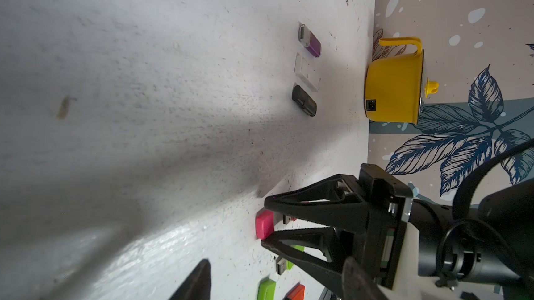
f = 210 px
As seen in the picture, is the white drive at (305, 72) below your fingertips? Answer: no
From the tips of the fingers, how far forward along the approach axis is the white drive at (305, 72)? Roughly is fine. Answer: 176 millimetres
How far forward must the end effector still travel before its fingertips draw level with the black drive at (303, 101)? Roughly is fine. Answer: 165 millimetres
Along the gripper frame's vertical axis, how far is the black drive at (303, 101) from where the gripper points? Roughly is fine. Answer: 28 millimetres up
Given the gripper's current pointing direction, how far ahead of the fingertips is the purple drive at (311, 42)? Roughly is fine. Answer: 203 millimetres
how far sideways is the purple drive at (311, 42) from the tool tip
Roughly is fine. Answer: 41 millimetres right
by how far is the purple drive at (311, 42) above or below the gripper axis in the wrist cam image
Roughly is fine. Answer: 83 millimetres up
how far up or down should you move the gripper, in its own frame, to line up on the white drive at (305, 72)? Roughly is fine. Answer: 55 millimetres up
